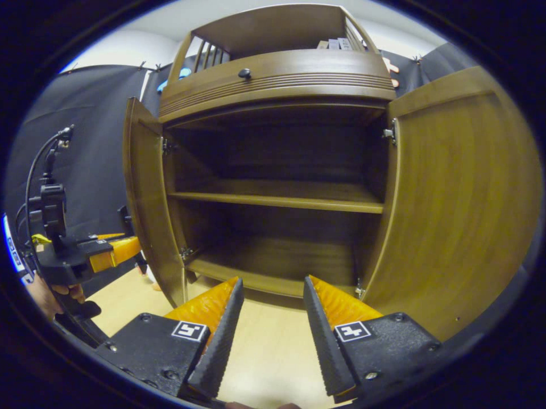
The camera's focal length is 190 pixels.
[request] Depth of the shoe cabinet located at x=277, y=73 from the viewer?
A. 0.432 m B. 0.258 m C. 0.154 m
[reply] B
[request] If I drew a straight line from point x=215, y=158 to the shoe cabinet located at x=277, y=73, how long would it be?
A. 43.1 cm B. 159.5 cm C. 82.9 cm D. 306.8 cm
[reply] A
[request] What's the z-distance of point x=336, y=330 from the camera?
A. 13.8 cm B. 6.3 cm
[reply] B
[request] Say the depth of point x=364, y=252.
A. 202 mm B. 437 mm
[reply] B
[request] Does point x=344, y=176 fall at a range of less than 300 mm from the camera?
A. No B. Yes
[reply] A
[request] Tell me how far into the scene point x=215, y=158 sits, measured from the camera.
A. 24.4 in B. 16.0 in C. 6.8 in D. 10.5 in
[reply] A
